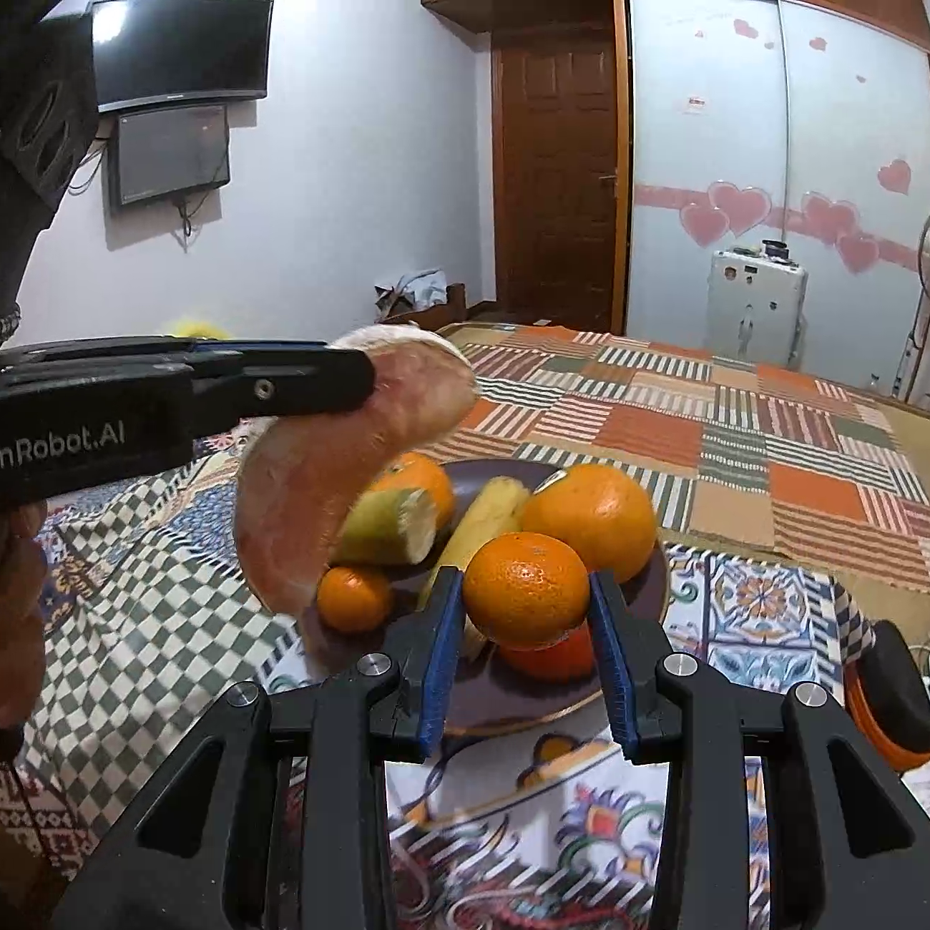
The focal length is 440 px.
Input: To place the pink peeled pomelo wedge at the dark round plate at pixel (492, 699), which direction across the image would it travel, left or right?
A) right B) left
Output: A
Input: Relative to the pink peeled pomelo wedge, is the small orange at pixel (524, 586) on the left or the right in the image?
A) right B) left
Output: A
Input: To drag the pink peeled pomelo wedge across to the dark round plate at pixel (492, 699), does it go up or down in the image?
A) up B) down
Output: B
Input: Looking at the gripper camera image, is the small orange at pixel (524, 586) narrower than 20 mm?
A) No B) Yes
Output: A
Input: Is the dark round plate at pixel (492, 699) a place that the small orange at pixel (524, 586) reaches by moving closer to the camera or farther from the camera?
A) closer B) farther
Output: B
